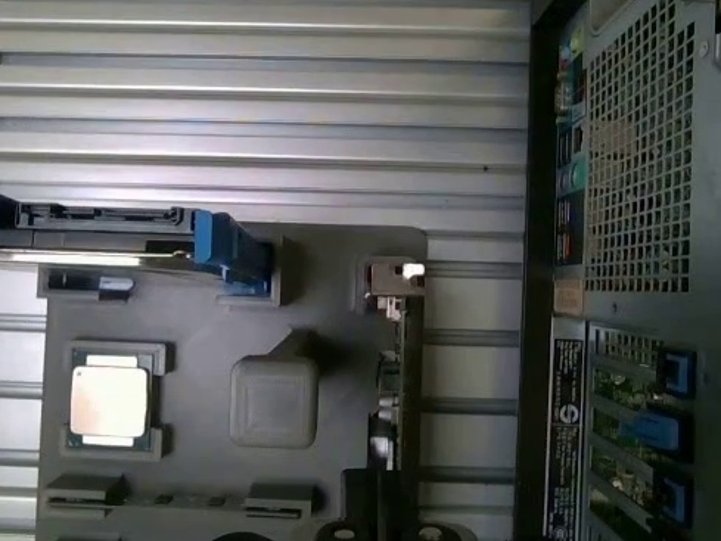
Is the tray at pixel (198,348) nearer than 0.67 meters to the camera or not?
Answer: Yes.
Along the viewing direction, how far away is the spot at pixel (446,311)? (in meters)
Answer: 0.34 meters.
Q: distance between the spot at pixel (72,307) and the spot at pixel (519,472)? (in meters)
Answer: 0.27 meters.
